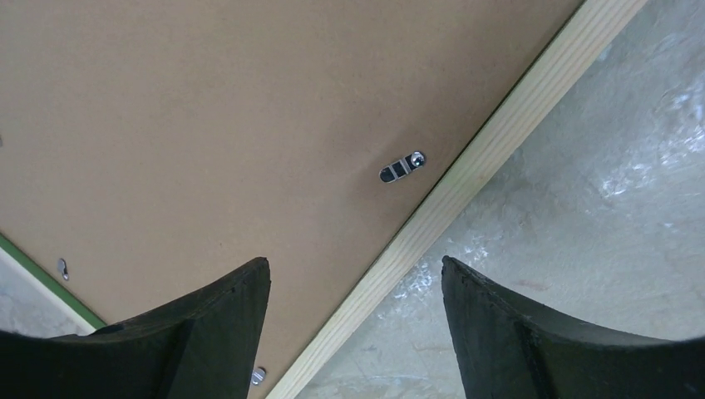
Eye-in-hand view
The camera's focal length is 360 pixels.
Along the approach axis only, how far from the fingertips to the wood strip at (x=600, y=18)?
~5.7 centimetres.
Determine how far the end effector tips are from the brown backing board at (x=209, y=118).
~13.2 centimetres.
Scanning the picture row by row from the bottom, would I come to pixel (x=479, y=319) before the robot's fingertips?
Yes.
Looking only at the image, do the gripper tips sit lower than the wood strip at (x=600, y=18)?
Yes.
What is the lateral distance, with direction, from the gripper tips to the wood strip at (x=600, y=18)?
Right by 9.1 centimetres.
